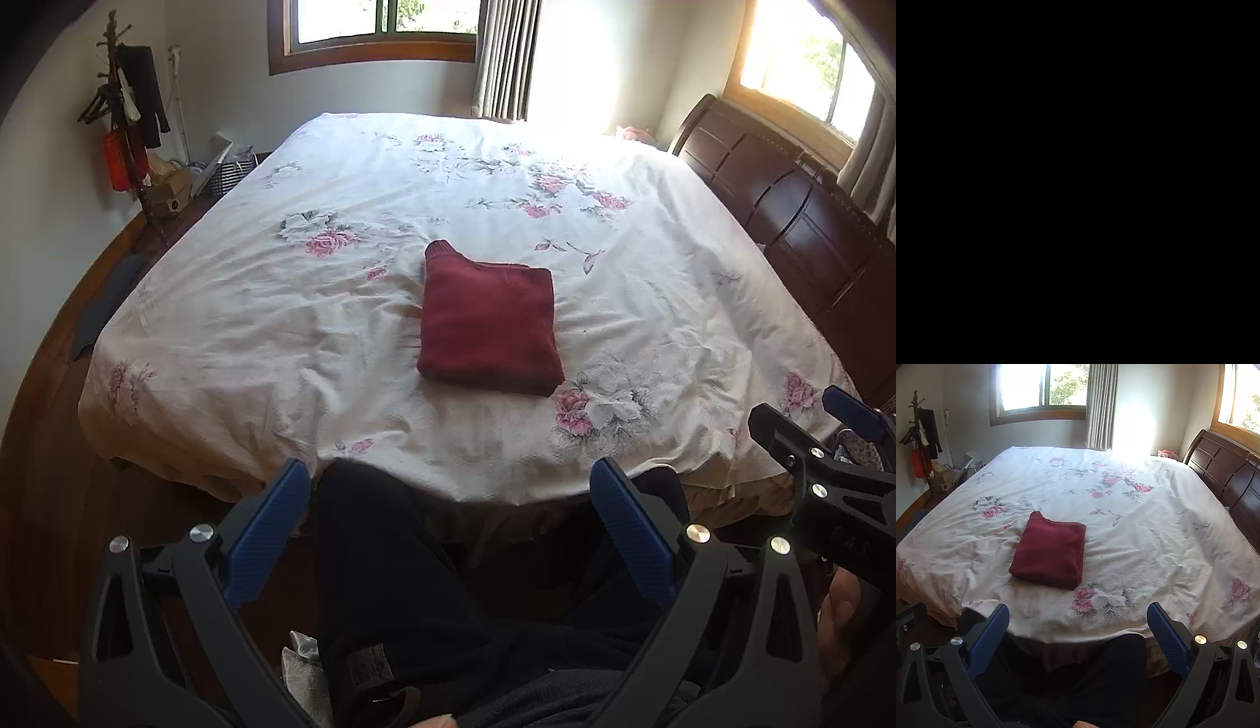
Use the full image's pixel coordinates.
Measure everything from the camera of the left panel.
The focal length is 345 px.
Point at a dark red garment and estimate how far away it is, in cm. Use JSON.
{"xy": [490, 325], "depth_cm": 55.0}
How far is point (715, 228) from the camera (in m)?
0.84
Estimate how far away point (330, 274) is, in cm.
66.0
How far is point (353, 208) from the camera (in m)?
0.85
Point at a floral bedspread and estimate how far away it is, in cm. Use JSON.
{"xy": [281, 347], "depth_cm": 54.4}
